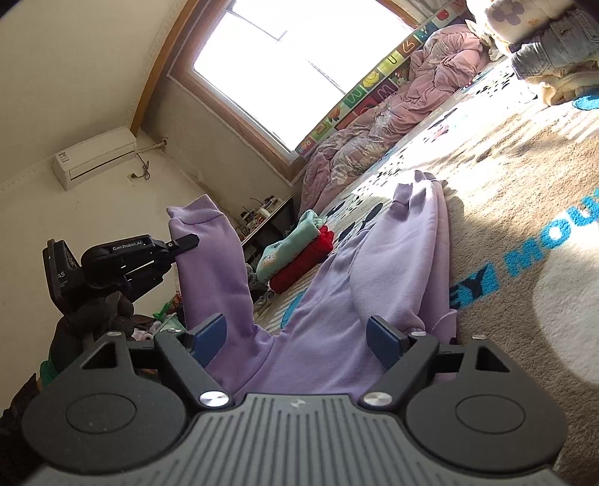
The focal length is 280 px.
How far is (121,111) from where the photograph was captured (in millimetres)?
2036

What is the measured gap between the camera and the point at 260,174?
2.273 m

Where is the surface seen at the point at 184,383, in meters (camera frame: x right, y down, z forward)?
(-0.029, 0.034, 0.062)

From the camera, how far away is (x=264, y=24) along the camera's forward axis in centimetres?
157.4

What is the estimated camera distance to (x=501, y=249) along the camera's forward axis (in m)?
0.189

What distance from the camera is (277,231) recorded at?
96.96 inches

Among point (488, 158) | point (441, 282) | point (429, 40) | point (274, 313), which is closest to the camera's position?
point (441, 282)

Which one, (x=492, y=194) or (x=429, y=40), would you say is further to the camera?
(x=429, y=40)

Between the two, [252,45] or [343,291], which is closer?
[343,291]

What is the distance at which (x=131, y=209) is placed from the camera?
2026 millimetres

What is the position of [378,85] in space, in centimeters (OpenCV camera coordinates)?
(53.0, -107.5, 151.2)

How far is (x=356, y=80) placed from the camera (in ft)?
5.317

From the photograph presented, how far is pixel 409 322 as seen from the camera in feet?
0.580

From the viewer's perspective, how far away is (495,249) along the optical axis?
197mm

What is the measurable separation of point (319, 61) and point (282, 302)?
178.6cm

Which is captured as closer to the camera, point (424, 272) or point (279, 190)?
point (424, 272)

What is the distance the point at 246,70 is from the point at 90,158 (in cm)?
151.7

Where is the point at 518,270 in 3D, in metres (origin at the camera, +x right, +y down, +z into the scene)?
(0.166, 0.013, 0.159)

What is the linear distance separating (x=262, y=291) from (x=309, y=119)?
5.268 ft

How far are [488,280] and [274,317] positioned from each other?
46.9 centimetres

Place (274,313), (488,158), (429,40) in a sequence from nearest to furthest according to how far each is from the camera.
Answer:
1. (488,158)
2. (274,313)
3. (429,40)

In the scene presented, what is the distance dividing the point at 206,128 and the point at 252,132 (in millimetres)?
485

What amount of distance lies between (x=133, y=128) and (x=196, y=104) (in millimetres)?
807
